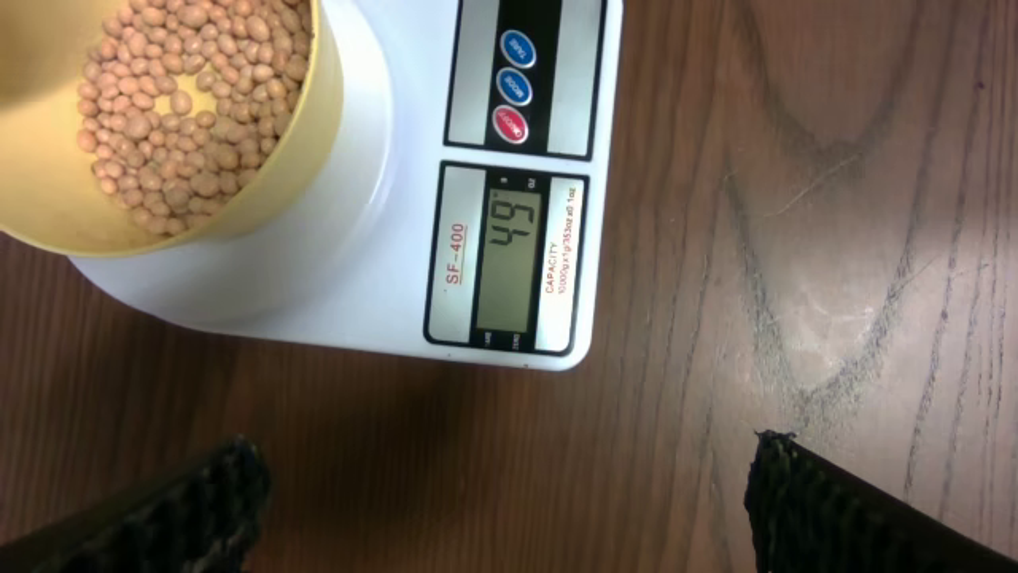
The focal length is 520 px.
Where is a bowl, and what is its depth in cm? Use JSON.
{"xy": [58, 214], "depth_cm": 15.9}
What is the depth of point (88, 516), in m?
0.06
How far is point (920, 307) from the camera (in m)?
0.20
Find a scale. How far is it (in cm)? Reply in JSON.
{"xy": [425, 261], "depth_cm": 19.5}
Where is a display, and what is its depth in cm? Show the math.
Location: (514, 206)
Edges: (501, 329), (516, 192)
Span in the image = √((516 - 501)² + (329 - 192)²) = 138 px
Physical span ≈ 5.2 cm
Distance = focal length × physical span / span in the image = 520 × 5.2 / 138 = 19.6 cm
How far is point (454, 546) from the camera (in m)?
0.21
